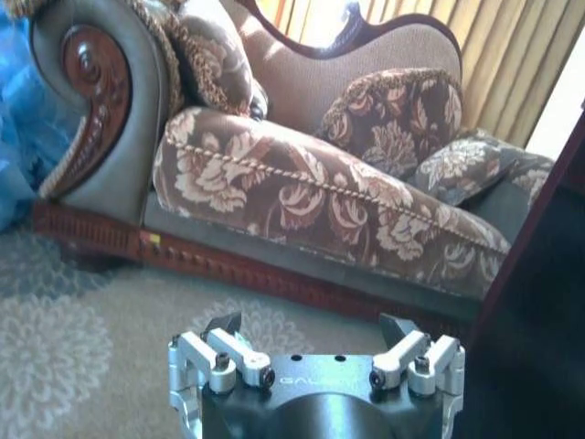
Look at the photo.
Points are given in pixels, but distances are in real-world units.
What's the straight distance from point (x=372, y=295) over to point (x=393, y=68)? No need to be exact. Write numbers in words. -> One hundred twelve centimetres.
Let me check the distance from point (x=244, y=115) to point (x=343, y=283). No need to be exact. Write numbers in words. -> Fifty-six centimetres.
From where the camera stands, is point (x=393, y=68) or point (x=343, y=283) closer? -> Point (x=343, y=283).
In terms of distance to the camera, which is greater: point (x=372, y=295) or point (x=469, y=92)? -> Point (x=469, y=92).
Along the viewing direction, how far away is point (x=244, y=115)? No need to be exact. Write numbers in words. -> Ninety-eight centimetres.
